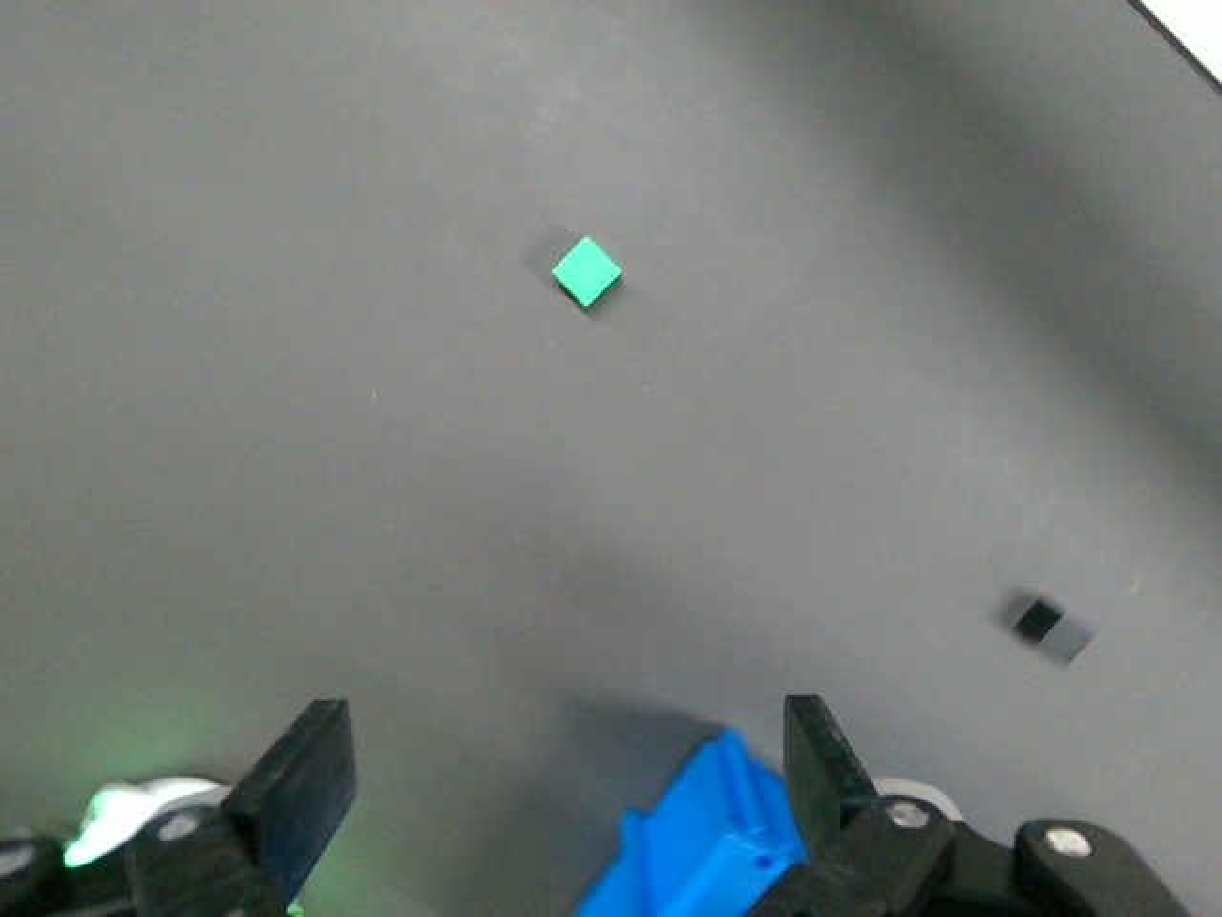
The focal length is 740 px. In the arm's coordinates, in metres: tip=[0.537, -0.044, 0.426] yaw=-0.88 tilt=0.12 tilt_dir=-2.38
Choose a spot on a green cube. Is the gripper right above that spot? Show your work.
Green cube: at (587, 268)
Where the gripper would land: (599, 434)
Error right in the image ≈ -0.007 m
Error up in the image ≈ 0.126 m
Image right, in the arm's axes = (cos(yaw), sin(yaw)) = (cos(-0.88), sin(-0.88)) = (0.637, -0.771)
Image up, in the arm's axes = (-sin(yaw), cos(yaw)) = (0.771, 0.637)
Move = error right × image right + error up × image up = -0.007 × (0.637, -0.771) + 0.126 × (0.771, 0.637) = (0.093, 0.086) m
New position = tip + move = (0.537, -0.044) + (0.093, 0.086) = (0.630, 0.042) m
Length of the move = √(0.093² + 0.086²) = 0.127 m
Lined up (within 0.02 m)? 0.127 ≥ 0.02, so no
